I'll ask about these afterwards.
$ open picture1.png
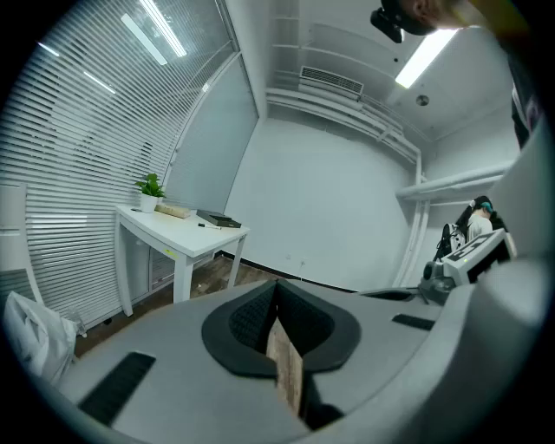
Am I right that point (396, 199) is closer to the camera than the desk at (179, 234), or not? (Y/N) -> N.
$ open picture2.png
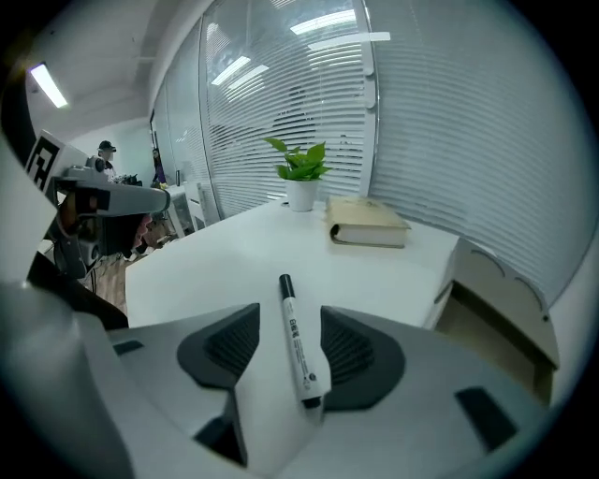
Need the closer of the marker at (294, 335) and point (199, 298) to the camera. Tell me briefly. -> the marker at (294, 335)
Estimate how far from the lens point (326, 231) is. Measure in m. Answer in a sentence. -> That's 0.32 m.
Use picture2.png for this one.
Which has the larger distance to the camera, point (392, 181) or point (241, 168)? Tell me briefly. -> Point (241, 168), I'd say.
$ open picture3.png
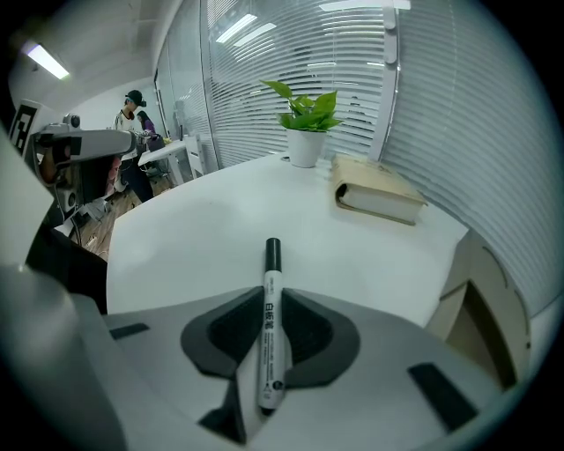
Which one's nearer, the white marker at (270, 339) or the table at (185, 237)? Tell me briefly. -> Closer: the white marker
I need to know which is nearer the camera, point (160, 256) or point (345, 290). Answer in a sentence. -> Pretty sure it's point (345, 290).
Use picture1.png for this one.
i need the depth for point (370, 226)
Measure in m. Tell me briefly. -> About 1.98 m from the camera.
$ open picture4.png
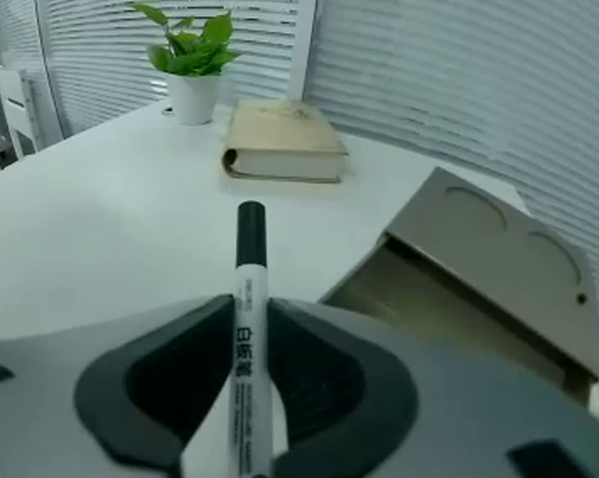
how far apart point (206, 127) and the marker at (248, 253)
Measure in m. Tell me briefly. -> Straight line: 0.38 m.
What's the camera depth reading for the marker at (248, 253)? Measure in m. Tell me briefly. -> Approximately 0.13 m.
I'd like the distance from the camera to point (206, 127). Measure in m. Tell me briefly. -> Roughly 0.41 m from the viewpoint.
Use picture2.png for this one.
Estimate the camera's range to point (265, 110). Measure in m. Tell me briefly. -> Close to 0.49 m.
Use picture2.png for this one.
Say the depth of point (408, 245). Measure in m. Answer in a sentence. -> It's about 0.26 m away.
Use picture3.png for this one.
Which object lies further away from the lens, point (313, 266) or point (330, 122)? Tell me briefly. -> Point (330, 122).
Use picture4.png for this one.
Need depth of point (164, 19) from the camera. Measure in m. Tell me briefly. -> 0.27 m.
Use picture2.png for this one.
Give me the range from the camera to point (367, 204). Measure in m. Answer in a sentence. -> I'd estimate 0.35 m.
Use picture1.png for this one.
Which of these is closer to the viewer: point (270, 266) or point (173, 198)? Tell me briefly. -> Point (173, 198), it seems.
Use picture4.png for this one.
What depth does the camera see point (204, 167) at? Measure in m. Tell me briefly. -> Estimated at 0.33 m.
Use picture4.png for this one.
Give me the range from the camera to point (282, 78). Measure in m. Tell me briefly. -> About 0.45 m.
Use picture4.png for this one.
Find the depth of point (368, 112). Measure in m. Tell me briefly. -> Somewhere near 0.46 m.
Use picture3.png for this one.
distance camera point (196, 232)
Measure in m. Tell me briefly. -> Roughly 0.17 m.
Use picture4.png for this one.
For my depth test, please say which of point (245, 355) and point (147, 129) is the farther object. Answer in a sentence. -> I'd go with point (147, 129).
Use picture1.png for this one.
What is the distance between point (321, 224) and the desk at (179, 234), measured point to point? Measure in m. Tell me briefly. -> Best guess: 1.88 m.
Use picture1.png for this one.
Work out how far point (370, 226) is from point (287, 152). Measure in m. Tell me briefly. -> Looks like 1.90 m.
